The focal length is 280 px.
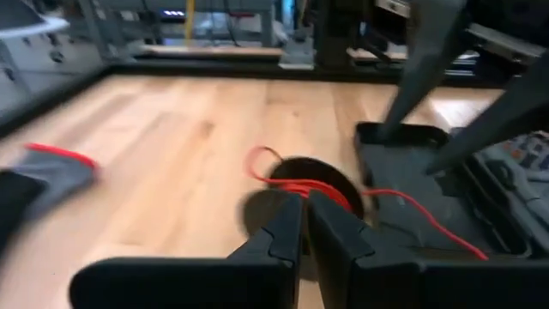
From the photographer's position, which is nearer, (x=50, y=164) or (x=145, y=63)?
(x=50, y=164)

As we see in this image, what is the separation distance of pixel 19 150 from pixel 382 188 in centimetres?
35.4

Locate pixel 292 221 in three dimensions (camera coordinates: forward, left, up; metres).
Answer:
(0.079, -0.005, -0.018)

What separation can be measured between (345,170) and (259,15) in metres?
1.863

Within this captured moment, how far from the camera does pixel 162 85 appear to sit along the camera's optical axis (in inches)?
16.71

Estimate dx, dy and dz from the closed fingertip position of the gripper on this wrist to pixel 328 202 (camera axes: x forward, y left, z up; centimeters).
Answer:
(-1.4, -0.8, 0.4)

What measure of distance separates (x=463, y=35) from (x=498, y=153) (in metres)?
0.136

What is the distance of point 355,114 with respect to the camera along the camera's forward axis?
0.349 meters

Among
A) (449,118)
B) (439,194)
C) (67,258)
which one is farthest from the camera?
(449,118)

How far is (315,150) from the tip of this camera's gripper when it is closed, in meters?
0.179

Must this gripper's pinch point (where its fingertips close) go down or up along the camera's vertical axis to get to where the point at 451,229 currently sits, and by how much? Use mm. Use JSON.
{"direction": "down", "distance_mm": 33}

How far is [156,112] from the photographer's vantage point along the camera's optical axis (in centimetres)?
35.0

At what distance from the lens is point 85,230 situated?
19.7 cm

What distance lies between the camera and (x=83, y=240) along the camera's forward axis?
190 millimetres

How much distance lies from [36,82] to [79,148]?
2.771 m

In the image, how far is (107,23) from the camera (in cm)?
202.8

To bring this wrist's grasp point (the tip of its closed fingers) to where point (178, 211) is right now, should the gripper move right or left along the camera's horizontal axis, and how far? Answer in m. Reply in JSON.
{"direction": "left", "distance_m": 0.086}

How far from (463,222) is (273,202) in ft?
0.503

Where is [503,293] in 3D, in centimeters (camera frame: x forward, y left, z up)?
(3.6, -3.0, -1.8)

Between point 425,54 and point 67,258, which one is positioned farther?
point 67,258

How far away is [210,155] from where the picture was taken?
275 mm

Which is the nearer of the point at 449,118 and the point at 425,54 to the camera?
the point at 425,54

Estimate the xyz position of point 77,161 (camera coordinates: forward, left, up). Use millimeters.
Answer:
(232, 168, -4)

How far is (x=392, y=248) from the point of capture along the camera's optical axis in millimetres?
63

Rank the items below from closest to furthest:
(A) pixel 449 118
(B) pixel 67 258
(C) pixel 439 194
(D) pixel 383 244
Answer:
(D) pixel 383 244 < (B) pixel 67 258 < (C) pixel 439 194 < (A) pixel 449 118

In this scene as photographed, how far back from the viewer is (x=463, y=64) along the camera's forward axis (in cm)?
42.6

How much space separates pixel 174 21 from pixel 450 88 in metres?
2.268
